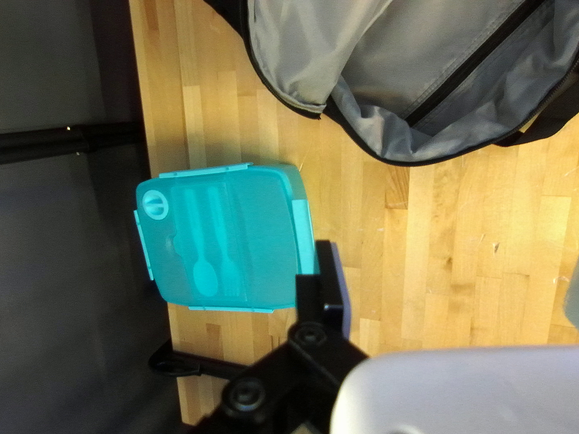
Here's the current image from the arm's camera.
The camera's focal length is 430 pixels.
Could you figure out which of the teal lunch box at pixel [241, 233] and the surface at [103, 333] is farther away? Return JSON. Answer: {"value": "surface at [103, 333]"}
I'd like the distance from the camera to the table at pixel [459, 241]. [centimetres] Return JSON. Answer: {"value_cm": 51.9}
depth from camera for the surface at [426, 105]
[centimetres] Return JSON. Answer: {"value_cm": 47.6}
Check: the surface at [183, 329] nearer than 30 cm to camera? Return JSON. Answer: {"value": false}
I'd like to know which is nearer the camera: the surface at [131, 357] or the surface at [482, 66]. Return JSON. Answer: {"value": "surface at [482, 66]"}
Quick one: depth of the surface at [188, 316] (centimetres)? Return JSON. Answer: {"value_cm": 71.1}
